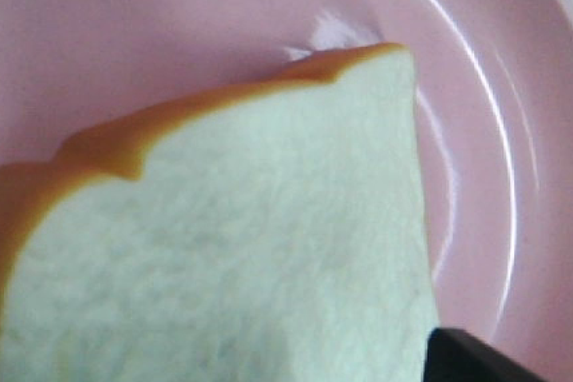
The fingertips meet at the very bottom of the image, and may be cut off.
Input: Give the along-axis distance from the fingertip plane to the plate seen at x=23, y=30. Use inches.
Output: That'd be 2.4 in.
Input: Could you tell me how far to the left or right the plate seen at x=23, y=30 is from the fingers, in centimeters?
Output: 4.0 cm left.
